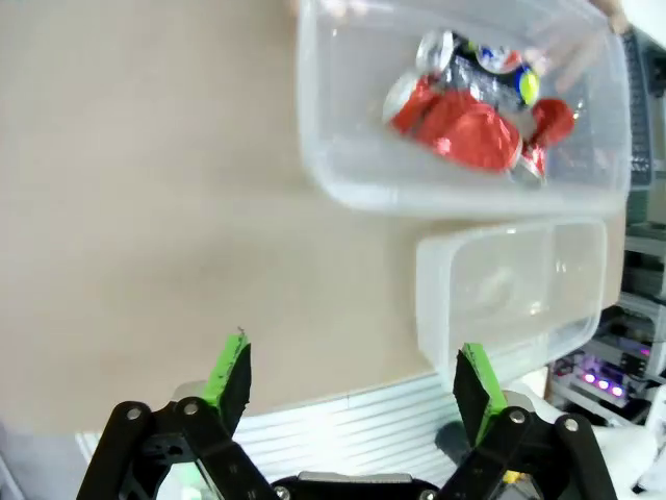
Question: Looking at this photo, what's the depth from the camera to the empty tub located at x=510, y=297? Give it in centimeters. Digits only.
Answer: 56.9

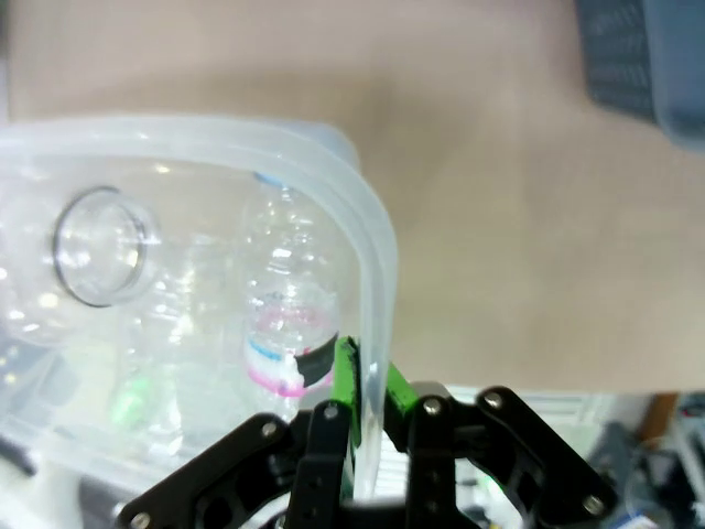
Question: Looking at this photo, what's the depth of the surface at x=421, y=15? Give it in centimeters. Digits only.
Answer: 24.7

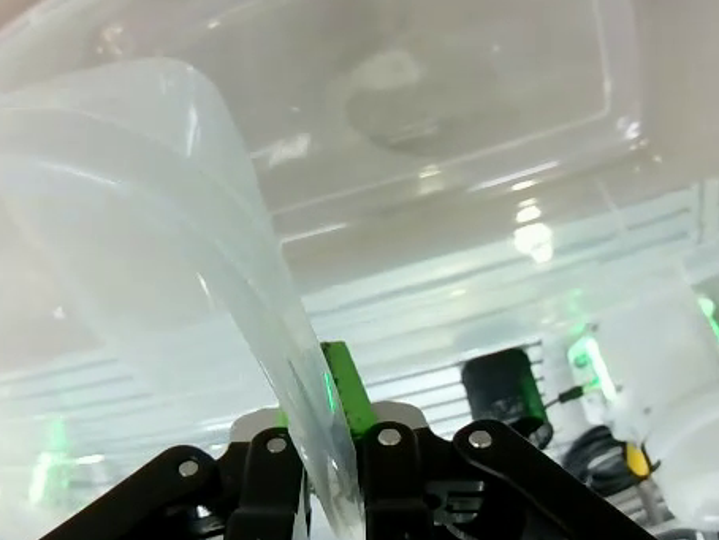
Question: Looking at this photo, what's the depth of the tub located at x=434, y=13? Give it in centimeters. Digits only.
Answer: 26.3

